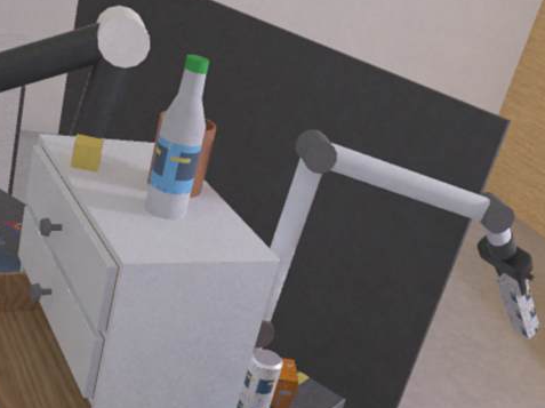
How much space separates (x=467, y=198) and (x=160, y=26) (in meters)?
0.990

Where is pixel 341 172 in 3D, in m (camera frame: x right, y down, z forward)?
(0.113, -0.053, 1.241)

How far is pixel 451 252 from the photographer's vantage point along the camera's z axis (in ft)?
5.192

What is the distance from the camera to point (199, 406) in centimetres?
112.8

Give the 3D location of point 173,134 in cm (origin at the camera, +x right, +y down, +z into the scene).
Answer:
(-13.6, -9.5, 106.1)

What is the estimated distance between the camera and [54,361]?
1275mm

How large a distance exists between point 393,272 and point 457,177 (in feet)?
0.875

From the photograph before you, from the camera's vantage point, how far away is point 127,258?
969mm

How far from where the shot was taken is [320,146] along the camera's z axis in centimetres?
120.6

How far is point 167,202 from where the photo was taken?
1.097 meters

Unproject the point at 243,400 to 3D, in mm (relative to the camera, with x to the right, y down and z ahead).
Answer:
(-47, 321, 1229)

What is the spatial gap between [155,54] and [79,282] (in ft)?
3.319

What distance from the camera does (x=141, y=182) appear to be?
3.966ft

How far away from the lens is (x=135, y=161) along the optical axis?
1283mm

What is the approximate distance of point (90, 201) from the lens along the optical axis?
3.599ft
